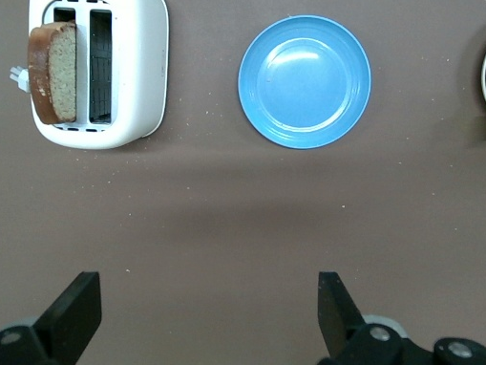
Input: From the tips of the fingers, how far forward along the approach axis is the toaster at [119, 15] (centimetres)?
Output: About 26.7 cm, forward only.
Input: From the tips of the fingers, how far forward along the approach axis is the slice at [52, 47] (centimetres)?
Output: About 20.8 cm, forward only.
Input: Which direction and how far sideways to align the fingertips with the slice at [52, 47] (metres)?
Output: It comes to 0.169 m to the left.
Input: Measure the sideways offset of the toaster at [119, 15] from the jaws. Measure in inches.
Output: 4.7 in to the left, more or less.
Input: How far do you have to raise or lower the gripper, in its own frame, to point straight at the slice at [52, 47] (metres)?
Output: Shift 0.135 m up.
